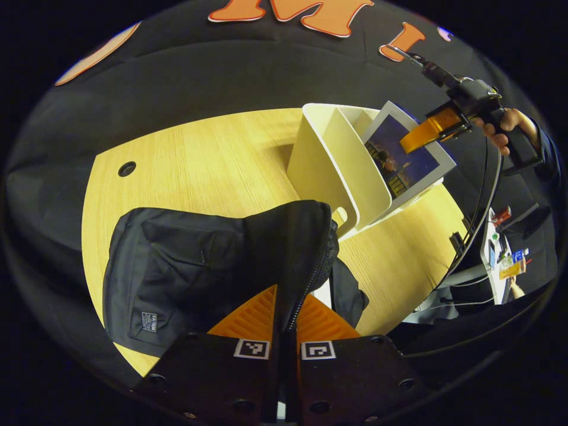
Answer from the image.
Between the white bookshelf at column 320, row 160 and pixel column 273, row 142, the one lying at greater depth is pixel column 273, row 142.
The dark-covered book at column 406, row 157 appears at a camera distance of 24.9 centimeters.
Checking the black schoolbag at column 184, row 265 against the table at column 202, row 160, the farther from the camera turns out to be the table.
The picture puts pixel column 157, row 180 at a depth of 38.3 centimeters.
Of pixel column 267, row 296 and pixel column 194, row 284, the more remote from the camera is pixel column 194, row 284.
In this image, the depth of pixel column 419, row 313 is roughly 107.0 centimeters.
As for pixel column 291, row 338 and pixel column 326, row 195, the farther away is pixel column 326, row 195.
